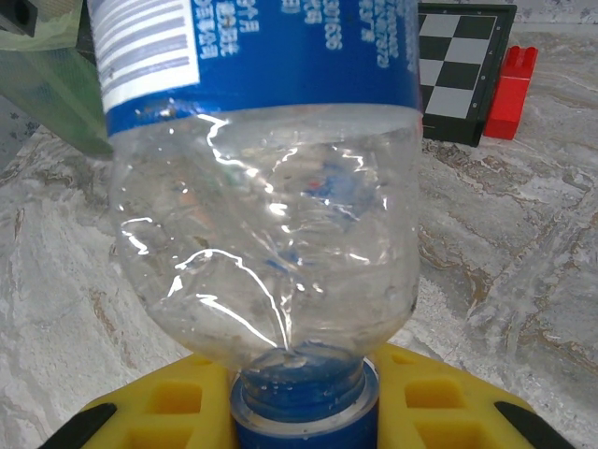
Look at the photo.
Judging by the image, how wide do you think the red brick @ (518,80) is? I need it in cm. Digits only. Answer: 3.0
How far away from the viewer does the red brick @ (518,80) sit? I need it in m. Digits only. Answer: 0.388
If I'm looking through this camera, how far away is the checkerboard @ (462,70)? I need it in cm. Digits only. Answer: 39.9
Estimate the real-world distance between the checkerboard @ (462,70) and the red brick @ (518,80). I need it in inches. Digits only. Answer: 2.3
